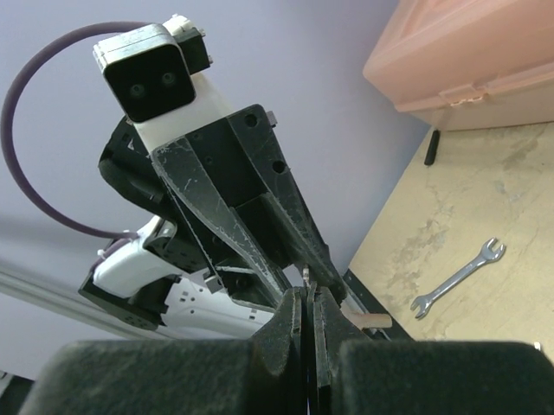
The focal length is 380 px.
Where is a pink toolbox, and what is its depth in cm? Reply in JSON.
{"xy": [481, 64], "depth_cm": 46.4}
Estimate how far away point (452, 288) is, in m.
0.538
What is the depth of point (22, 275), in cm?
70.9
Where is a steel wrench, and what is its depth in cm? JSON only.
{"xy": [489, 255], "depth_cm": 50.1}
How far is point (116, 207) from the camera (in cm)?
71.6
